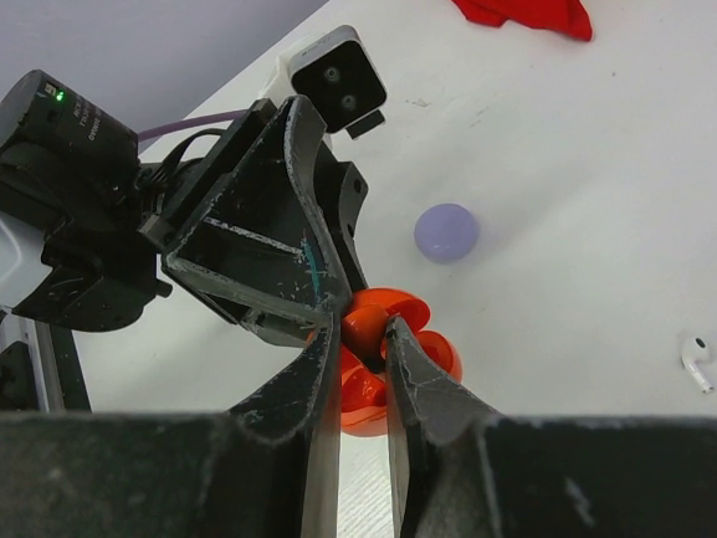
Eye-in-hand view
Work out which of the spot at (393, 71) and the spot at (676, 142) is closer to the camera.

The spot at (676, 142)

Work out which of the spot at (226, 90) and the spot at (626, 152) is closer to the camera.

The spot at (626, 152)

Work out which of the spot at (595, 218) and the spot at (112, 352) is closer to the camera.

The spot at (595, 218)

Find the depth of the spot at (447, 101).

18.4 in

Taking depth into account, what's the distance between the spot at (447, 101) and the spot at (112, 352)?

16.1 in

